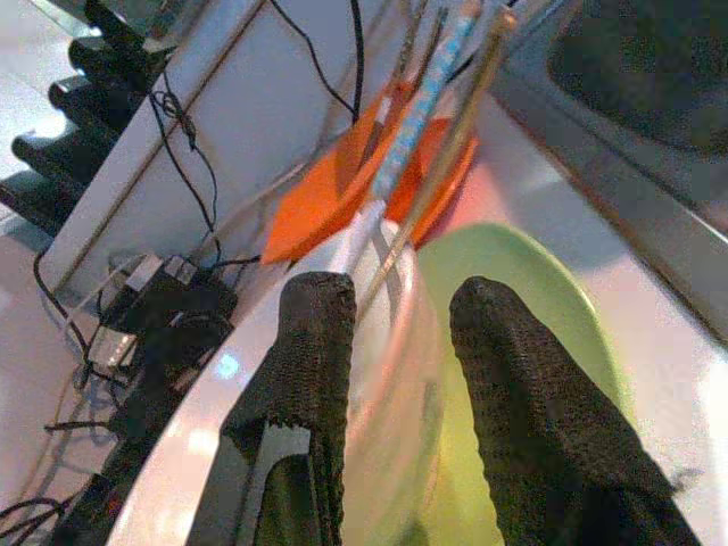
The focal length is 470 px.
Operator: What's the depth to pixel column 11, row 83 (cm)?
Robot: 82.4 centimetres
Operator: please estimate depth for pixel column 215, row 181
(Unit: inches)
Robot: 22.1 inches
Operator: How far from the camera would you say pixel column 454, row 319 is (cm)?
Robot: 10.2 centimetres
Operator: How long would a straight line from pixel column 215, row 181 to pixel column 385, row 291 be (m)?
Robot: 0.477 metres
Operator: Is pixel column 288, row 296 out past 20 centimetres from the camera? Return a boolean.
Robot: false
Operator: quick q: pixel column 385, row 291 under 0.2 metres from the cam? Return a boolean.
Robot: true
